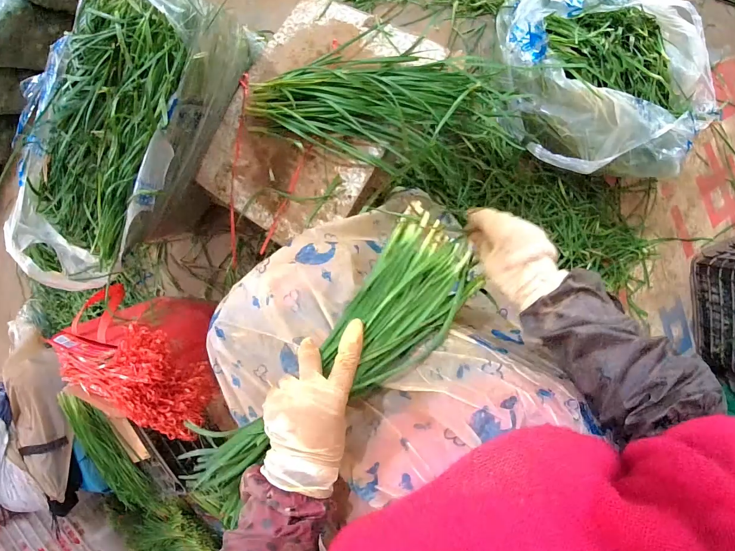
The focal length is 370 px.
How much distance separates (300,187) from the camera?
59.9cm

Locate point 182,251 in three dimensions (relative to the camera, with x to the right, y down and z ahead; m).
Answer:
(-0.559, -0.067, 1.000)

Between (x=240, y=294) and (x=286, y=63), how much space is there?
16.69 inches

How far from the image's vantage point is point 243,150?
0.618 m

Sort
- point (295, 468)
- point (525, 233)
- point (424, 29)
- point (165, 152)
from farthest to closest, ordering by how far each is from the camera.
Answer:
point (424, 29)
point (165, 152)
point (525, 233)
point (295, 468)

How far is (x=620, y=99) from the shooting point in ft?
1.548

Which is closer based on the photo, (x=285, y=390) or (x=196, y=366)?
(x=285, y=390)

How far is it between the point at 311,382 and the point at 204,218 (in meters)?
0.974

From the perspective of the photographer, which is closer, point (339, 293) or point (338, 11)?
point (339, 293)

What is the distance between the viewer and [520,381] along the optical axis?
1.038ft

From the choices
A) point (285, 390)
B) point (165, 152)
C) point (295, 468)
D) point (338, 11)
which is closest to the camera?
point (295, 468)

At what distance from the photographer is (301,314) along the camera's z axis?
1.405ft

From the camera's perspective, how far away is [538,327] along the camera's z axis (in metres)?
0.336

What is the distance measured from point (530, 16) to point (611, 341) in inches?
24.35

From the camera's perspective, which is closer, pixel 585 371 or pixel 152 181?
pixel 585 371

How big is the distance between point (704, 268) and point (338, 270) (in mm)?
973

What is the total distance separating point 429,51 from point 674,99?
1.787 ft

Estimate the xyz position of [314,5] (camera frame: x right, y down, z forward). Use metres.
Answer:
(-0.114, -0.511, 0.555)

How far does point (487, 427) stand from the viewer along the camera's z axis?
287 millimetres

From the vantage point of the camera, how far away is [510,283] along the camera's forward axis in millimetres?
362

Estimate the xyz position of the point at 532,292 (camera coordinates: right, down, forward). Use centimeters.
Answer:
(16.7, 1.8, 34.4)

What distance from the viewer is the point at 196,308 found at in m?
0.960

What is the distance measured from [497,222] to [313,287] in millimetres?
218
